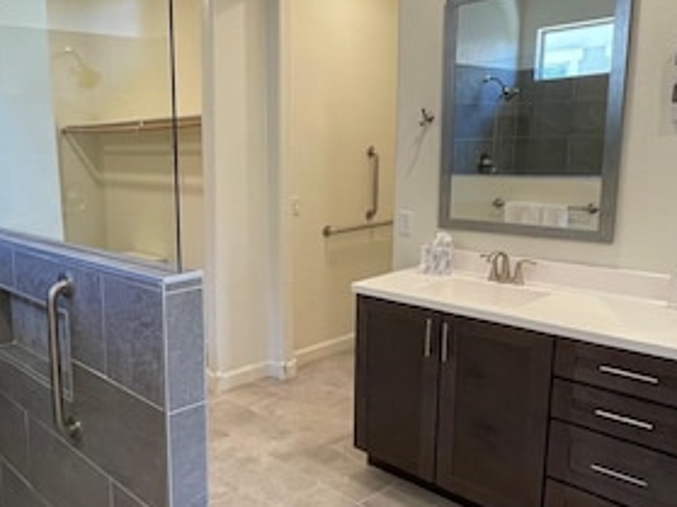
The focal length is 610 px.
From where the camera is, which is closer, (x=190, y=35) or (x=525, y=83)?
(x=525, y=83)

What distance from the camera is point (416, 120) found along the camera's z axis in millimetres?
3125

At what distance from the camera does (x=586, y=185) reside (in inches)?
108

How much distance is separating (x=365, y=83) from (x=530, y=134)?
1.67m

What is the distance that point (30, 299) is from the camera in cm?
187

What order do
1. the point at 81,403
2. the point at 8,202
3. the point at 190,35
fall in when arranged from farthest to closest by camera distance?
the point at 190,35 > the point at 8,202 > the point at 81,403

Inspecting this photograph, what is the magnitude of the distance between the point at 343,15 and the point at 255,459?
277cm

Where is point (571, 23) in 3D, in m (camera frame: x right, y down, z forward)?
(0.85, -0.90, 2.69)

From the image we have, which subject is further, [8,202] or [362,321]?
[362,321]

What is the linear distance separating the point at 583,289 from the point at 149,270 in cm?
192

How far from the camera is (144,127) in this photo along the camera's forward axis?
213 centimetres

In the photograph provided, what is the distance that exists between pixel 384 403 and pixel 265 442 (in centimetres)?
73

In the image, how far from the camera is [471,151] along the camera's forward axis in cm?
299

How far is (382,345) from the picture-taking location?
271 centimetres

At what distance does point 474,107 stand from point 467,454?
1477mm

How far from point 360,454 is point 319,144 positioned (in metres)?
1.92

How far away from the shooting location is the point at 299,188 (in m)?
3.90

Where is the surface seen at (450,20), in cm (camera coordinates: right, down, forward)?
(45, -105, 295)

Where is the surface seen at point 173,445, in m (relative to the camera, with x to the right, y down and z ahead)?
(-0.40, 0.46, 1.43)

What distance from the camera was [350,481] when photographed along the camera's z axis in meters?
2.82

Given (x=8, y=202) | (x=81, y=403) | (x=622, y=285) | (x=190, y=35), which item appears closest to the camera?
(x=81, y=403)

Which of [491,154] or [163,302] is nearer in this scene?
[163,302]

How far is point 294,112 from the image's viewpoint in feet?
12.4
